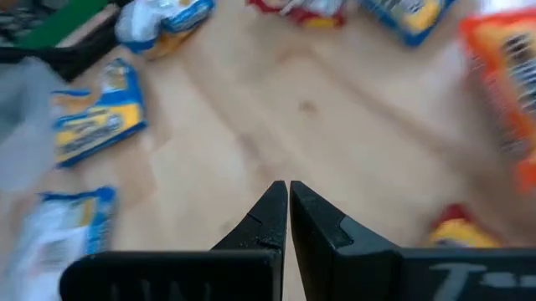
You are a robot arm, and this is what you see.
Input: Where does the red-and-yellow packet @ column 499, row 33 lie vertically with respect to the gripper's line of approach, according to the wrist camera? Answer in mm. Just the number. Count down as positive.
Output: -64
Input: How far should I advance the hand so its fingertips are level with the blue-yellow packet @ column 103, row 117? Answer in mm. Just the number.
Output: 221
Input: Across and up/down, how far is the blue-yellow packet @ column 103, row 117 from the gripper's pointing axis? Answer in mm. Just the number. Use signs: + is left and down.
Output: [+206, +24]
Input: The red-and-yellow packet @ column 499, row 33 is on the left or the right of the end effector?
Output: right
